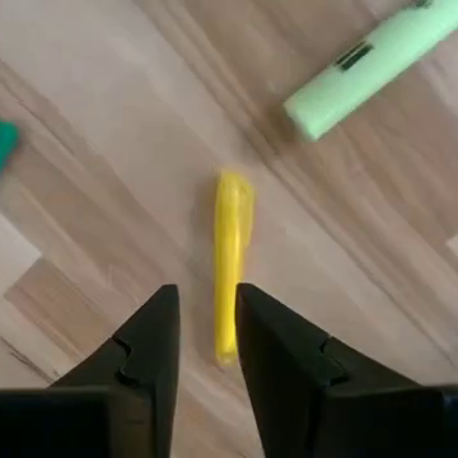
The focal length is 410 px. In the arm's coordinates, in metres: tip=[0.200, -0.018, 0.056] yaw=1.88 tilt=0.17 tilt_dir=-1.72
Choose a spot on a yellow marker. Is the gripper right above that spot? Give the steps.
Yellow marker: at (230, 260)
Spot straight below the gripper: (222, 229)
Gap right in the picture ≈ 0.004 m
Gap up in the picture ≈ -0.014 m
Picture right, in the arm's axes = (cos(yaw), sin(yaw)) = (cos(1.88), sin(1.88)) = (-0.304, 0.953)
Picture up, in the arm's axes = (-sin(yaw), cos(yaw)) = (-0.953, -0.304)
Move = gap right × picture right + gap up × picture up = 0.004 × (-0.304, 0.953) + (-0.014) × (-0.953, -0.304) = (0.012, 0.008) m
Target = tip + move = (0.200, -0.018) + (0.012, 0.008) = (0.212, -0.010) m
Distance to move = √(0.012² + 0.008²) = 0.014 m
Lined up (within 0.02 m)? 0.014 < 0.02, so yes
